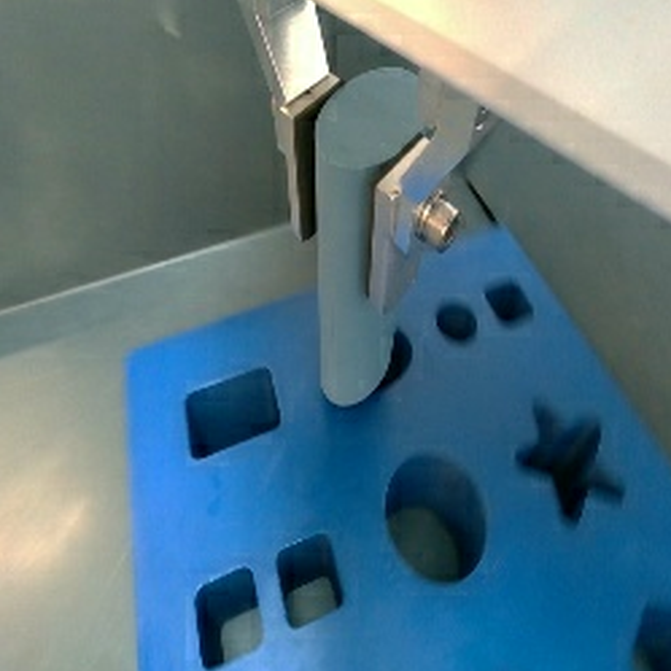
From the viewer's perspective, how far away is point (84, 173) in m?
0.27

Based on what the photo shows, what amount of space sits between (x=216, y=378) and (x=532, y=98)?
17.4 cm

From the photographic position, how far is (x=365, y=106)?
13.0cm

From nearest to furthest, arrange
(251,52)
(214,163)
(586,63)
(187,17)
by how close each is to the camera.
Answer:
1. (586,63)
2. (187,17)
3. (251,52)
4. (214,163)

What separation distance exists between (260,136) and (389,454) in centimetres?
19.8

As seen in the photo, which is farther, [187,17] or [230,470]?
[187,17]

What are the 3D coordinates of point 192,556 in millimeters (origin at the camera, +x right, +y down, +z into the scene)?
(-58, 67, 167)

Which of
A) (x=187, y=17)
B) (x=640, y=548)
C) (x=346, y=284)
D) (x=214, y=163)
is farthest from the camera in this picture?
(x=214, y=163)

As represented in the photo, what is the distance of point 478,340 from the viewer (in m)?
0.22

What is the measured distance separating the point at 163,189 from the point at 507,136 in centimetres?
26.2

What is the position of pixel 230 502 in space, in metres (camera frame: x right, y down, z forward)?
(-0.045, 0.054, 0.178)

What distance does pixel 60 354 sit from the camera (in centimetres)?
27.4

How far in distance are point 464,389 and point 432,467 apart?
0.110 ft

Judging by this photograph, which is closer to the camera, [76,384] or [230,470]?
[230,470]

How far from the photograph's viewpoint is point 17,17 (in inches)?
8.86

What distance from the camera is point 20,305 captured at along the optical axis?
292 mm

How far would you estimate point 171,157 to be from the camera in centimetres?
28.5

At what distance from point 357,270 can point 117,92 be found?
0.21m

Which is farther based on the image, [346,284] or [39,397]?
[39,397]

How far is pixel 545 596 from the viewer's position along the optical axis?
0.16 meters

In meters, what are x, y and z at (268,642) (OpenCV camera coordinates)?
(-0.025, 0.085, 0.154)

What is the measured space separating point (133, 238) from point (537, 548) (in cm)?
28.7

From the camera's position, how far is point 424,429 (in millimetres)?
196
